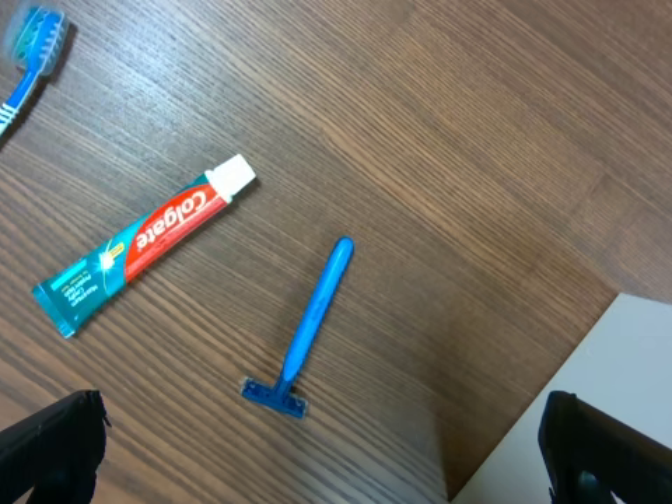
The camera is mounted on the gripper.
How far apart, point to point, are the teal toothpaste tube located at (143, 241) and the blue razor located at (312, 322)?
10.6 centimeters.
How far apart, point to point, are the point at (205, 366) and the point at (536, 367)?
21.6 centimeters.
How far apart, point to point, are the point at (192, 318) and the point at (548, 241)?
23.1 centimeters.
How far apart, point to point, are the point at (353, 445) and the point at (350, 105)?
21.4 centimeters.
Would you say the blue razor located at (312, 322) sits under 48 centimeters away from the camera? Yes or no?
Yes.
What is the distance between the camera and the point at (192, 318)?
27.2 centimeters.
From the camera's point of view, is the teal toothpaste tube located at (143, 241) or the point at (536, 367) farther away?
The point at (536, 367).
